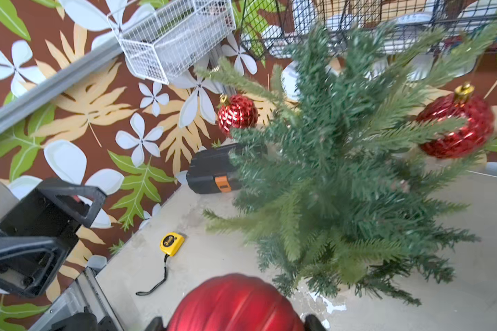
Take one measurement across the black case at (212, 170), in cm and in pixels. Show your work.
Physical size ≈ 13.9 cm
Edges: (210, 149), (215, 192)
Apparent size = √((215 − 210)² + (192 − 149)²) = 43 px
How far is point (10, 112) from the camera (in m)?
0.47
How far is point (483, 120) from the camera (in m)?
0.19
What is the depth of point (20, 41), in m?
0.46
